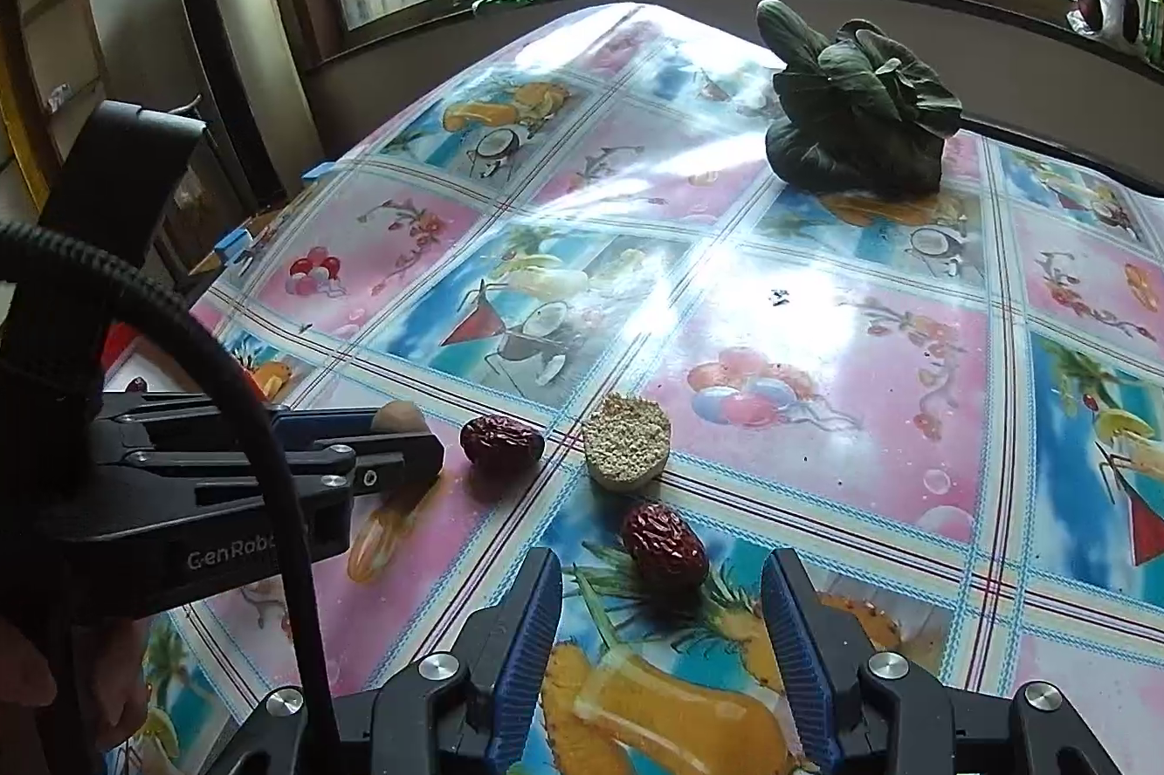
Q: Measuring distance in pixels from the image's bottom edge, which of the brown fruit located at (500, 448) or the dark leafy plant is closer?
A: the brown fruit
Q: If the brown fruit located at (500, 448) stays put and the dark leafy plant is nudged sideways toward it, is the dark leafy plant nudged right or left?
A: left
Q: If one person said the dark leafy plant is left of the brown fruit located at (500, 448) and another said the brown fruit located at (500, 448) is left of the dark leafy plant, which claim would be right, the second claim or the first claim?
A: the second claim
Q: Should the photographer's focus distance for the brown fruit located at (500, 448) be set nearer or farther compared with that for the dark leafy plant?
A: nearer
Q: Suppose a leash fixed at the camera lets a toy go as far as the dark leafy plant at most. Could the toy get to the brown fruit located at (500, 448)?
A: yes
